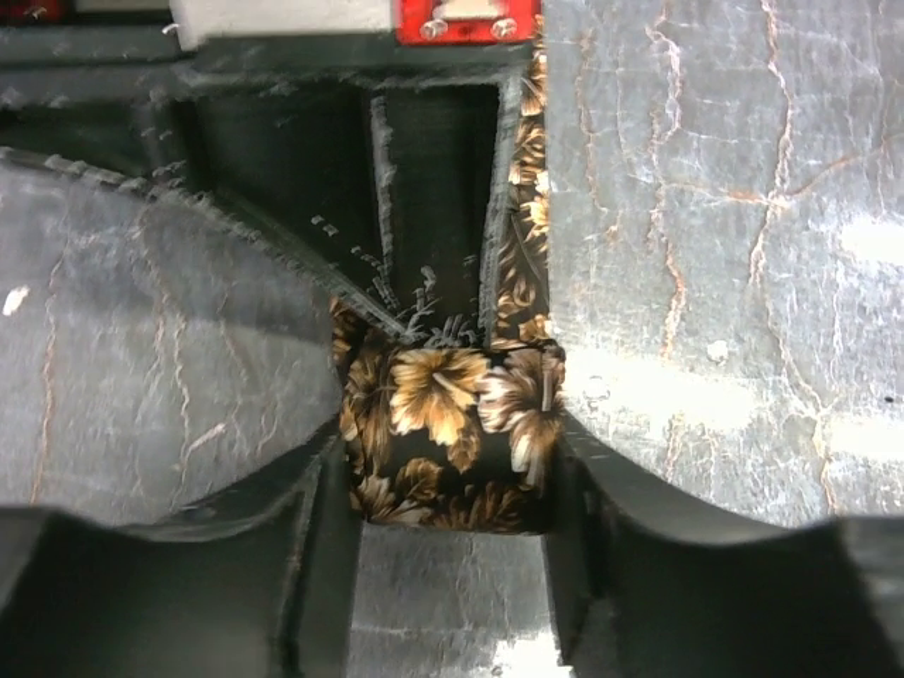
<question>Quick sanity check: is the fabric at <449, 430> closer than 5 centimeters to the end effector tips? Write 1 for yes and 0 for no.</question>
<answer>1</answer>
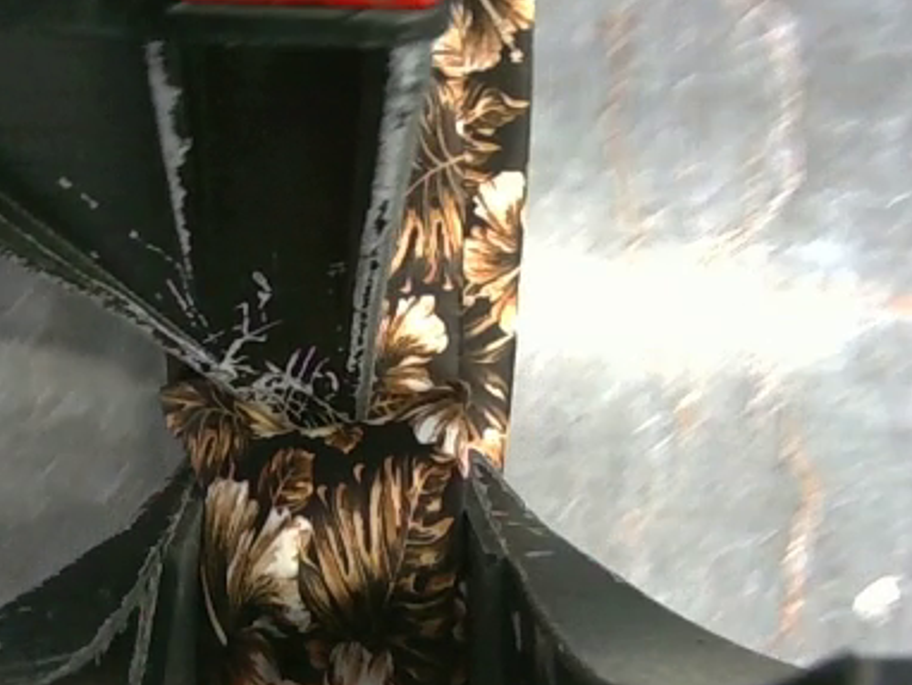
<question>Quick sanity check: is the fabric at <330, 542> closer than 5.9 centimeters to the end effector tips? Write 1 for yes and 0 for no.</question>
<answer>1</answer>
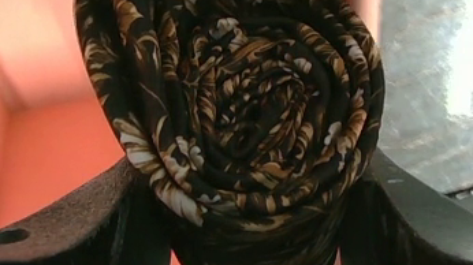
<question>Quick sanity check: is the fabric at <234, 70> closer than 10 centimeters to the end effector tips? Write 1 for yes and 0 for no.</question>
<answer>1</answer>
